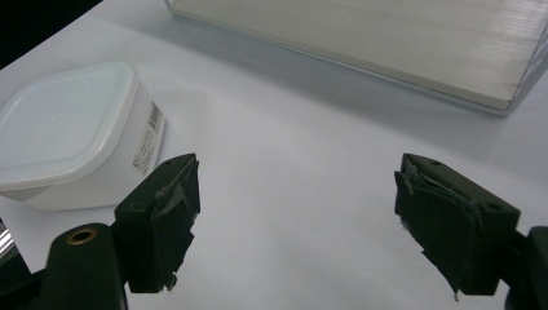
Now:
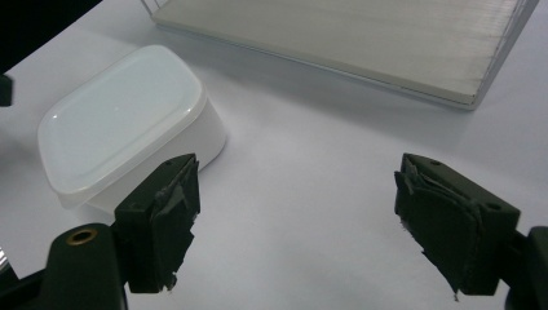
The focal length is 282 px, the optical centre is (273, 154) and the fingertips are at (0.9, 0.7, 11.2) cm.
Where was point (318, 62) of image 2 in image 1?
[339, 59]
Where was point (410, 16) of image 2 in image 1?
[439, 16]
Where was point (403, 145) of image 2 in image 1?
[420, 147]
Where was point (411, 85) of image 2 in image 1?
[439, 87]
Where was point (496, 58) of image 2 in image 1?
[536, 64]
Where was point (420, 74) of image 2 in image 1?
[450, 76]
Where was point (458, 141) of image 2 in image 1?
[487, 148]
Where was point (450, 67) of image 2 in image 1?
[483, 71]
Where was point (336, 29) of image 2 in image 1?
[360, 26]
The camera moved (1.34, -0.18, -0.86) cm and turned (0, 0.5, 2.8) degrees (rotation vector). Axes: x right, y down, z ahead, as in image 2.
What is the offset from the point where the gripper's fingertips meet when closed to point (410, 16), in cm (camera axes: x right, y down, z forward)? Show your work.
In image 1: (439, 16)
Lens distortion: small
With the camera's turn undone = (439, 16) rotated by (0, -0.5, -2.8) degrees = (429, 9)
Parallax in x = 429 - 410 = 19 px
Pixels from centre = 429 - 273 = 156 px
Depth = (focal length × move right - pixels from centre × move ahead) / parallax = (282 × 1.34 - 156 × (-0.86)) / 19 = (377.88 - (-134.16)) / 19 = 512.04 / 19 = 26.9 cm
Right of the camera ≈ 13.2 cm
Down from the camera ≈ -13.4 cm
From the fingertips = (right, down, depth) - fingertips = (13.2, -13.4, 26.9) - (0.9, 0.7, 11.2) = (12.3, -14.1, 15.7) cm
If I closed now, would that point be between the fingertips? no
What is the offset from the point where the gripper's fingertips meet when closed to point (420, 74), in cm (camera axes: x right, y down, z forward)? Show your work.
In image 1: (450, 76)
Lens distortion: small
With the camera's turn undone = (450, 76) rotated by (0, -0.5, -2.8) degrees = (443, 68)
Parallax in x = 443 - 420 = 23 px
Pixels from centre = 443 - 273 = 170 px
Depth = (focal length × move right - pixels from centre × move ahead) / parallax = (282 × 1.34 - 170 × (-0.86)) / 23 = (377.88 - (-146.2)) / 23 = 524.08 / 23 = 22.8 cm
Right of the camera ≈ 12.0 cm
Down from the camera ≈ -6.6 cm
From the fingertips = (right, down, depth) - fingertips = (12.0, -6.6, 22.8) - (0.9, 0.7, 11.2) = (11.1, -7.3, 11.6) cm
If I closed now, would that point be between the fingertips? no
